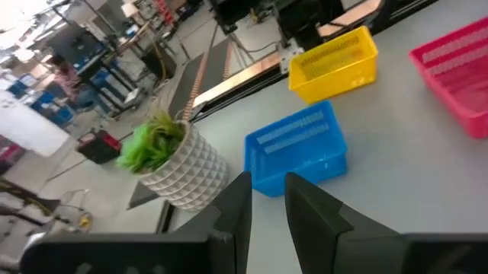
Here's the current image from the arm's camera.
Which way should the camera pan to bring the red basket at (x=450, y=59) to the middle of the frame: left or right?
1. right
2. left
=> 1. right
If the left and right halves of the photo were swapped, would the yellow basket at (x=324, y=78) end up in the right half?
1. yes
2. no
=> 2. no
